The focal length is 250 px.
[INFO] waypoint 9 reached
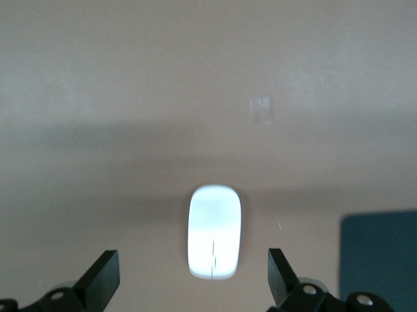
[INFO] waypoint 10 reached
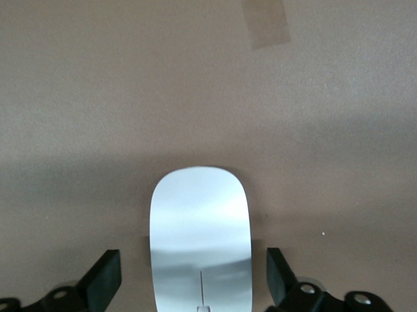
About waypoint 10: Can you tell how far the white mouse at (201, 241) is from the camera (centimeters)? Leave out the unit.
15.1
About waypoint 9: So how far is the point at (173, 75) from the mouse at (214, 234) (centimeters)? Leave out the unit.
18.3
